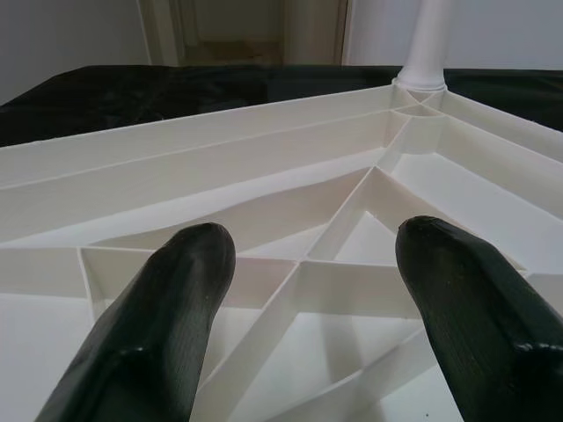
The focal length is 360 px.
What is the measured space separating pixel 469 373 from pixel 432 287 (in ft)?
0.067

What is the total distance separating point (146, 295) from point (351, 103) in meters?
0.303

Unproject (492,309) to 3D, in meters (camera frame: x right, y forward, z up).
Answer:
(0.036, 0.062, -0.017)

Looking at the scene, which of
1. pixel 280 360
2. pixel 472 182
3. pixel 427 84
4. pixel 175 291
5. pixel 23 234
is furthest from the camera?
pixel 427 84

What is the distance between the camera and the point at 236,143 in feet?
0.801

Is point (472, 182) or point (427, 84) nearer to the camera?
point (472, 182)

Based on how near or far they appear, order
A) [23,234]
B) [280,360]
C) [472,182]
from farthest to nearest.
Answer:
[472,182]
[23,234]
[280,360]

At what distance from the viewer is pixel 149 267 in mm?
70

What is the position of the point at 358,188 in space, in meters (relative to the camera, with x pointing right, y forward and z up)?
(0.042, 0.206, 0.012)

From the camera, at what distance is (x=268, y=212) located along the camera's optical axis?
0.194m

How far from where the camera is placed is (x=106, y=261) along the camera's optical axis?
0.149 m

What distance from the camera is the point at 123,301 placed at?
0.063 metres

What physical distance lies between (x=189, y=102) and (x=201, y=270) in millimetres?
389

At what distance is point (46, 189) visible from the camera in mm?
196

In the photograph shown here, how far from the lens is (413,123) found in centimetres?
29.5

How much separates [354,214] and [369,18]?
2.431 ft

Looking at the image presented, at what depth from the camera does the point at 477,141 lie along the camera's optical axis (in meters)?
0.278

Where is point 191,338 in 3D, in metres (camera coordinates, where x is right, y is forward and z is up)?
(-0.018, 0.069, -0.025)

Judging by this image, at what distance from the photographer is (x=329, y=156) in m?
0.290

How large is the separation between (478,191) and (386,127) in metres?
0.092

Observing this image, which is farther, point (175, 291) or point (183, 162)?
point (183, 162)

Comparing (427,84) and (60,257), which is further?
(427,84)

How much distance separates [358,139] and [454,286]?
0.783ft
